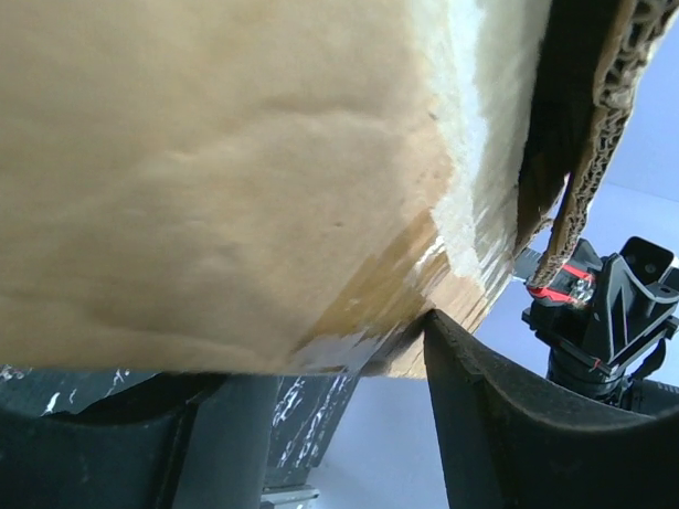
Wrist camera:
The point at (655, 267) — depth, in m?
0.398 m

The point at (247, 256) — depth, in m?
0.071 m

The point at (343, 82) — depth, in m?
0.064 m

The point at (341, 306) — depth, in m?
0.103 m

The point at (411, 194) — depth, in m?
0.096 m

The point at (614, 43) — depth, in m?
0.090 m

